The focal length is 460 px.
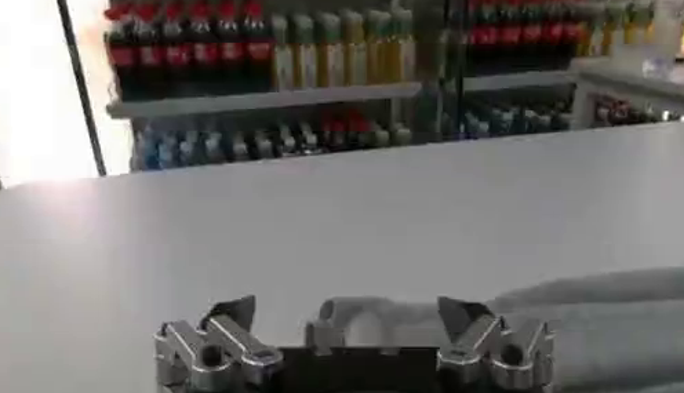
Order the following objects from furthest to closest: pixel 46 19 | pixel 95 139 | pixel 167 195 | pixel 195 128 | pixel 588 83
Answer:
pixel 46 19, pixel 195 128, pixel 588 83, pixel 95 139, pixel 167 195

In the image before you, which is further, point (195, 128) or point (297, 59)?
point (195, 128)

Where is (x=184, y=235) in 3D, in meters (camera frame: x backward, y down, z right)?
(-0.405, 0.035, -0.143)

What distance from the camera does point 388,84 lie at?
1.335 meters

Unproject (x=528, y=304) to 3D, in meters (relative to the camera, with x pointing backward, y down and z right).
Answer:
(-0.308, 0.071, 0.123)

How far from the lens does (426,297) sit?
0.321m

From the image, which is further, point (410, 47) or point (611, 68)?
point (410, 47)

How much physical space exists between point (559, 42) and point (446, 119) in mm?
458

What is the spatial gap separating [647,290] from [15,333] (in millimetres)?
429

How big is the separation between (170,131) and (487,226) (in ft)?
4.119

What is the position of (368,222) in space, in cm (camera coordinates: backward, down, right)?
(-42.3, 2.4, 2.4)

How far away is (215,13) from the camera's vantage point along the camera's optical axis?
1.229m

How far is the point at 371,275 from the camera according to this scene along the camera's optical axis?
34.5 centimetres

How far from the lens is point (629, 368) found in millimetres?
258

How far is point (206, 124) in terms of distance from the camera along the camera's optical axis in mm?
1462

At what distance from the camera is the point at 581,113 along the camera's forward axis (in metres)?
1.313

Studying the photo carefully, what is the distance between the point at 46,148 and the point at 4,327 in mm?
1807

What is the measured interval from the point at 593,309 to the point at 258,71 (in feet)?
3.694

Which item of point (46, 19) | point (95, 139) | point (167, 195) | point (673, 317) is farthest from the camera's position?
point (46, 19)

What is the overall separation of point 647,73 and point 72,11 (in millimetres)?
1761

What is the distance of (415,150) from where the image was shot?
23.63 inches

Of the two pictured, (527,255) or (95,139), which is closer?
(527,255)

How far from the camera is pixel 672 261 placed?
359 millimetres
